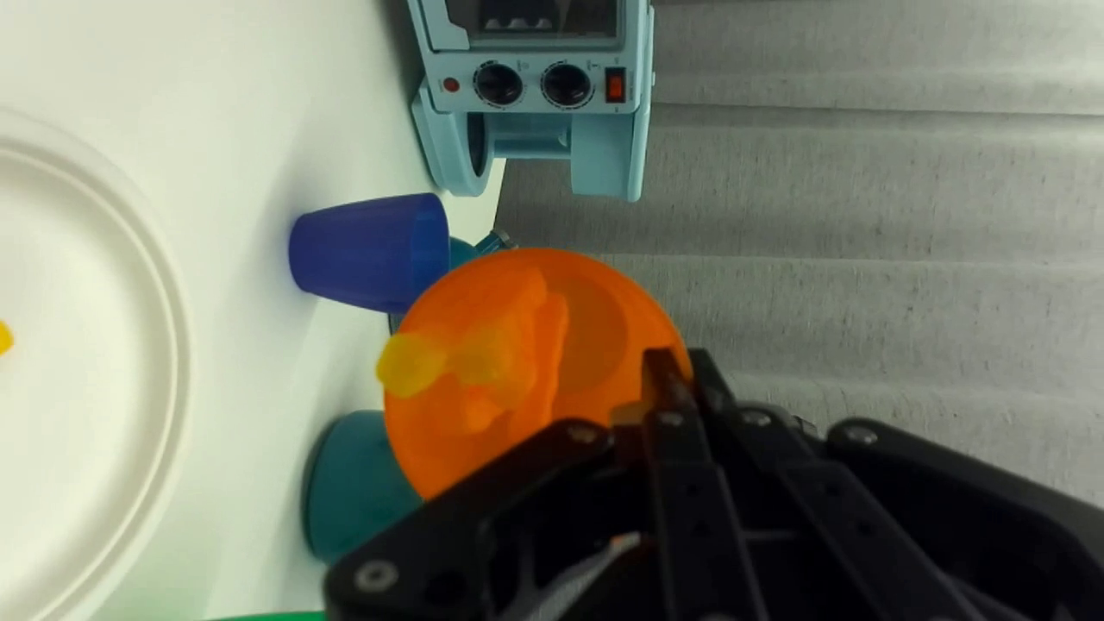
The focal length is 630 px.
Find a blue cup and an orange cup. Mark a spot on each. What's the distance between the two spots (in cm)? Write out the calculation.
Blue cup: pixel (369, 244), depth ≈ 36.0 cm
Orange cup: pixel (515, 348), depth ≈ 17.6 cm
Difference in the image plane ≈ 10.6 cm
Depth difference = 36.0 − 17.6 = 18.4 cm
Total distance = √(difference in the image plane² + depth difference²) = √(10.6² + 18.4²) = 21.2 cm
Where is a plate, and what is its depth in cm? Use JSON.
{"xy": [97, 359], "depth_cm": 23.9}
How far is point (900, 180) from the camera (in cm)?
120.6
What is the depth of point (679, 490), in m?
0.097
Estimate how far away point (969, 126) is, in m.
1.254
